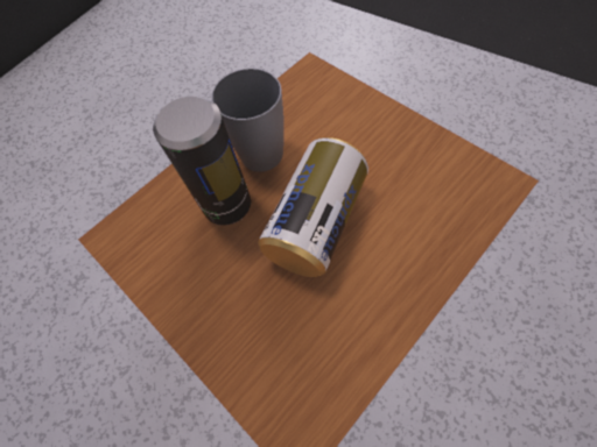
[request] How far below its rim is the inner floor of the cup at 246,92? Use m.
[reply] approx. 0.089 m
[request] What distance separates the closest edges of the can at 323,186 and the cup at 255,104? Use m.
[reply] approx. 0.030 m
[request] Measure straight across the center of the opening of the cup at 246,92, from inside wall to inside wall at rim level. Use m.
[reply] approx. 0.064 m
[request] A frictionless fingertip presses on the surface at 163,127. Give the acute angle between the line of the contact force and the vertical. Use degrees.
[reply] approx. 1°
